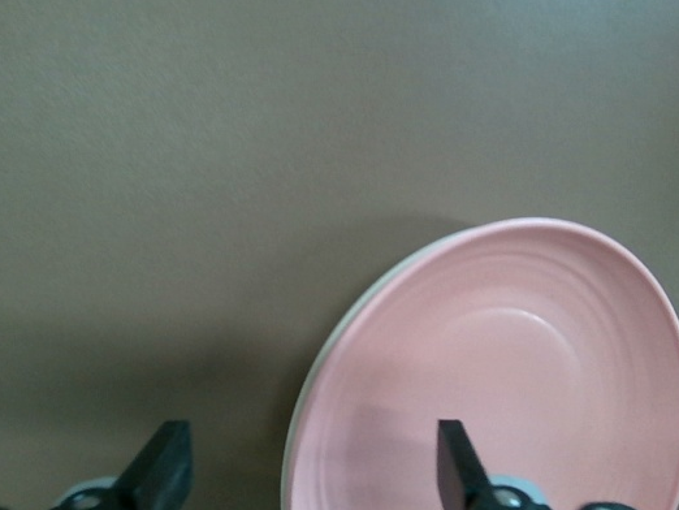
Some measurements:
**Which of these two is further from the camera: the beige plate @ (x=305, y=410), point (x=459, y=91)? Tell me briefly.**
Of the beige plate @ (x=305, y=410) and point (x=459, y=91), the more distant from the viewpoint is point (x=459, y=91).

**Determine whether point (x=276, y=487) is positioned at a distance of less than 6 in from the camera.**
No.

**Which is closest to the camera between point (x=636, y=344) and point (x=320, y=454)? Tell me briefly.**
Depth-wise, of point (x=636, y=344) and point (x=320, y=454), the nearer is point (x=320, y=454).

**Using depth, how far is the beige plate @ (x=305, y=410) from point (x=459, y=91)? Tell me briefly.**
distance from the beige plate @ (x=305, y=410) to point (x=459, y=91) is roughly 6.0 in

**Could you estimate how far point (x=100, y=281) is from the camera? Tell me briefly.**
The range from the camera to point (x=100, y=281) is 7.2 in.

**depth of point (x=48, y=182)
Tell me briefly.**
Measured from the camera, point (x=48, y=182) is 7.0 in away.

